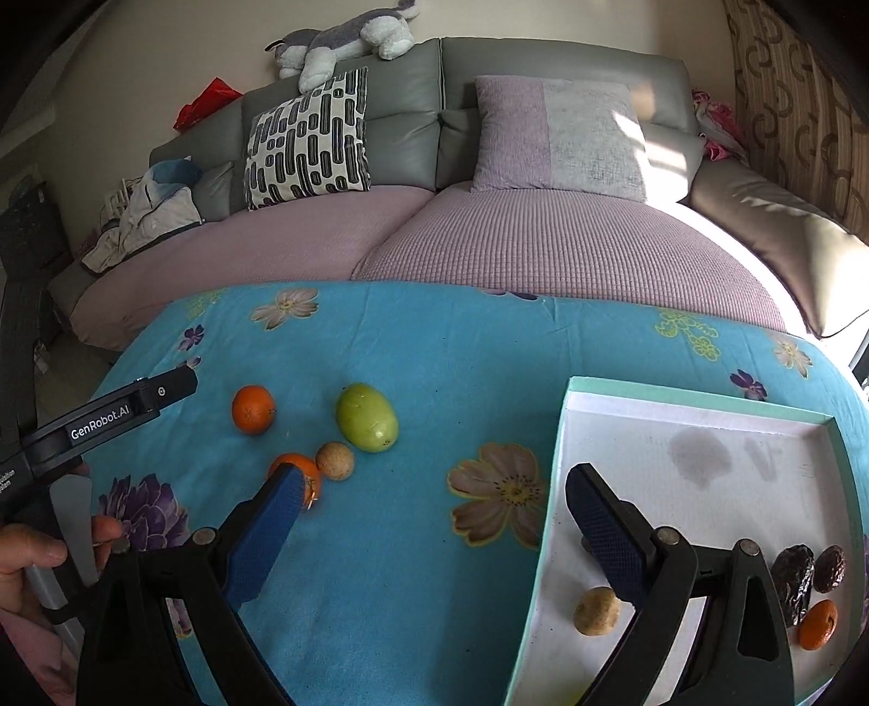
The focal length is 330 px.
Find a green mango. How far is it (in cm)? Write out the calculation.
Location: (366, 416)
Edges: (343, 388), (388, 448)
Span in pixels = √((388 − 343)² + (448 − 388)²) = 75 px
Actual span ≈ 5.0 cm
Distance = focal length × actual span / span in pixels = 330 × 5.0 / 75 = 22.0 cm
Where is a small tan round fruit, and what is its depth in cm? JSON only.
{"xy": [335, 461], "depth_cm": 19.8}
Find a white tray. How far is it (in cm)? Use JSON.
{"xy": [706, 412], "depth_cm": 18.1}
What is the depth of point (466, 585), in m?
0.151
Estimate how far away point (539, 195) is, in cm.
54.2
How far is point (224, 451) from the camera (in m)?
0.226
